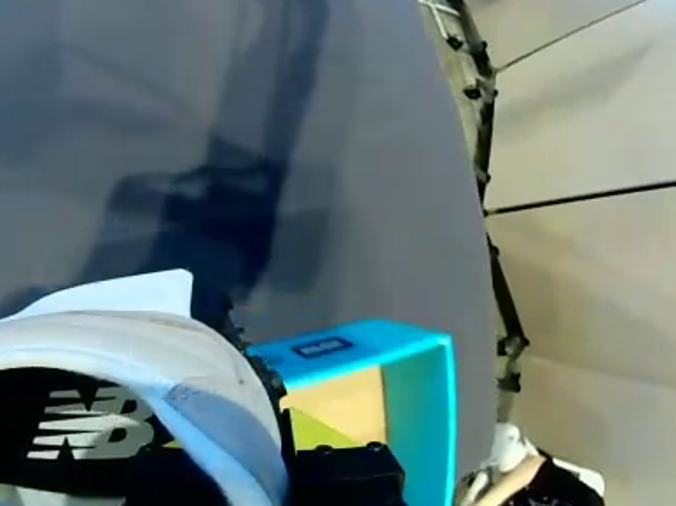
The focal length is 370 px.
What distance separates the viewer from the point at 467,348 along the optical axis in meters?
0.55

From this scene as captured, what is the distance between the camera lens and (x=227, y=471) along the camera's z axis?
0.224ft

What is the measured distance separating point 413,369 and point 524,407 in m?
1.52

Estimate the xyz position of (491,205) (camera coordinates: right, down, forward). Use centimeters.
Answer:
(65.5, -20.2, 146.0)

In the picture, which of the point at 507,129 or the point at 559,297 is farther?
the point at 507,129

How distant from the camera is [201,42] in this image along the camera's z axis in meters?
0.40

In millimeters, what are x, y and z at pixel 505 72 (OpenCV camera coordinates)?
(887, -898, 1575)

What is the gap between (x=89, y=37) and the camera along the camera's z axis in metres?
0.33

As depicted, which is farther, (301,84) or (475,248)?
(475,248)

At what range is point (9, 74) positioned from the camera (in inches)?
11.21

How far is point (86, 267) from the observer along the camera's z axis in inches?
13.04

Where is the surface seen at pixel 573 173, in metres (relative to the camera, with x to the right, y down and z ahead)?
(0.857, -0.283, 1.105)

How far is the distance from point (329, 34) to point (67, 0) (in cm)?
38.4

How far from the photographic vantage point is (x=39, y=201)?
1.011ft

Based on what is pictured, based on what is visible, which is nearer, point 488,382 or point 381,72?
point 381,72

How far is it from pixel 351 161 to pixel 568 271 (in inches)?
45.12

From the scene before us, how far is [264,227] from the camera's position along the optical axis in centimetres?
42.0

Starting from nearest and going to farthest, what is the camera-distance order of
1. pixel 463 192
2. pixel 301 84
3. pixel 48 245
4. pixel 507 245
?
pixel 48 245, pixel 301 84, pixel 463 192, pixel 507 245

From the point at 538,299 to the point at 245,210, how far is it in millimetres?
1413

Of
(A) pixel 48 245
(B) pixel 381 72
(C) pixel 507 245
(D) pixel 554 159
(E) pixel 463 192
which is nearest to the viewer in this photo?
(A) pixel 48 245

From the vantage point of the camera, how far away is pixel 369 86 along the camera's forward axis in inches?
19.55

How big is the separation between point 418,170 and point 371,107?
0.11 meters

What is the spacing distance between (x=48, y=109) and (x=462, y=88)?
1814mm
